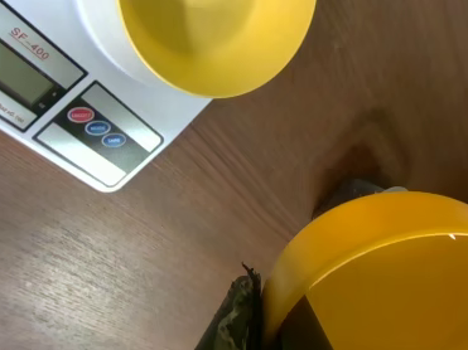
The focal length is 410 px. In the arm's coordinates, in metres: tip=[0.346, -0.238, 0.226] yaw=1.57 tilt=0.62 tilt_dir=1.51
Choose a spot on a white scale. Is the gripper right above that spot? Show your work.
White scale: at (19, 48)
Spot straight below the gripper: (69, 71)
Offset right in the picture ≈ -0.023 m
Offset up in the picture ≈ 0.017 m
Picture right, in the arm's axes = (cos(yaw), sin(yaw)) = (cos(1.57), sin(1.57)) = (0.001, 1.000)
Picture up, in the arm's axes = (-sin(yaw), cos(yaw)) = (-1.000, 0.001)
Move = offset right · picture right + offset up · picture up = -0.023 · (0.001, 1.000) + 0.017 · (-1.000, 0.001) = (-0.017, -0.023) m
Target = tip + move = (0.346, -0.238) + (-0.017, -0.023) = (0.329, -0.261) m
Length of the move = √((-0.017)² + (-0.023)²) = 0.029 m
Lined up (within 0.02 m)? 0.029 ≥ 0.02, so no
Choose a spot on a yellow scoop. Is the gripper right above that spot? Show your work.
Yellow scoop: at (445, 302)
Spot straight below the gripper: (69, 71)
Offset right in the picture ≈ 0.050 m
Offset up in the picture ≈ -0.017 m
Picture right, in the arm's axes = (cos(yaw), sin(yaw)) = (cos(1.57), sin(1.57)) = (0.001, 1.000)
Picture up, in the arm's axes = (-sin(yaw), cos(yaw)) = (-1.000, 0.001)
Move = offset right · picture right + offset up · picture up = 0.050 · (0.001, 1.000) + (-0.017) · (-1.000, 0.001) = (0.017, 0.050) m
Target = tip + move = (0.346, -0.238) + (0.017, 0.050) = (0.363, -0.188) m
Length of the move = √(0.017² + 0.050²) = 0.053 m
Lined up (within 0.02 m)? 0.053 ≥ 0.02, so no
